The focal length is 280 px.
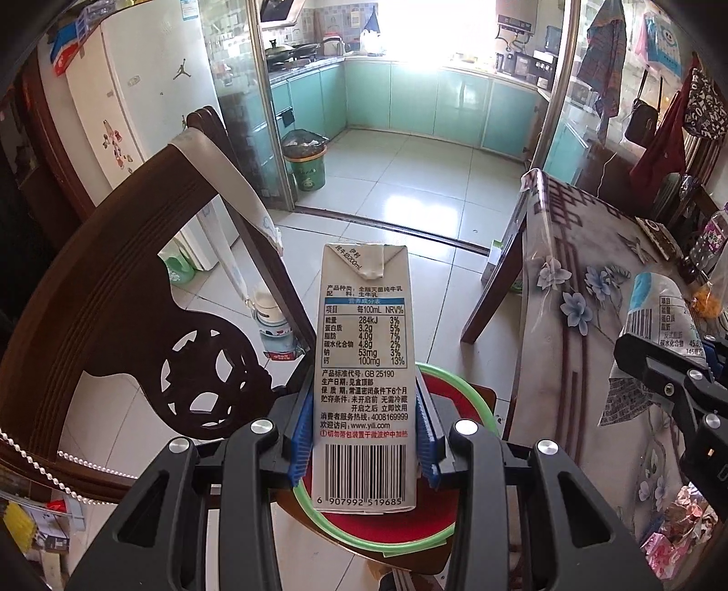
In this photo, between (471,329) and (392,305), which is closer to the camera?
(392,305)

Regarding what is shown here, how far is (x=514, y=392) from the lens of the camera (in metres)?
0.28

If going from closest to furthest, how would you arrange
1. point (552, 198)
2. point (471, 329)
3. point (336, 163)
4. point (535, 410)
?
point (535, 410), point (552, 198), point (471, 329), point (336, 163)

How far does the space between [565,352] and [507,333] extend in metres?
0.91

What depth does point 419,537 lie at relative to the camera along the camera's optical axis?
23.6 centimetres

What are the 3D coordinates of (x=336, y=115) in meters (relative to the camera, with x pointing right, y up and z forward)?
(-0.252, 1.699, 2.059)

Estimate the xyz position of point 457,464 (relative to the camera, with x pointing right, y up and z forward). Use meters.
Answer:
(0.026, -0.045, 0.067)

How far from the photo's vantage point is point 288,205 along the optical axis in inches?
61.89

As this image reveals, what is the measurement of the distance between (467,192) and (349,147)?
106.7 centimetres

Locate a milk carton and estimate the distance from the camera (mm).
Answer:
[364, 378], 98 mm

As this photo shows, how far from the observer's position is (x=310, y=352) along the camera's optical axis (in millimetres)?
537

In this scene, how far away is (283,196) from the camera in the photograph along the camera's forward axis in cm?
153.1

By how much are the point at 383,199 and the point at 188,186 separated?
1517mm

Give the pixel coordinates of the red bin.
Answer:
(410, 523)

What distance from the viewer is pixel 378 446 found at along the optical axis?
0.09 metres

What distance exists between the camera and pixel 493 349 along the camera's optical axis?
3.445 feet

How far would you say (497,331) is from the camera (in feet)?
3.59

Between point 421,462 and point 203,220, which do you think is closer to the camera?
point 421,462

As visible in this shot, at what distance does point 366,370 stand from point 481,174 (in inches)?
85.35
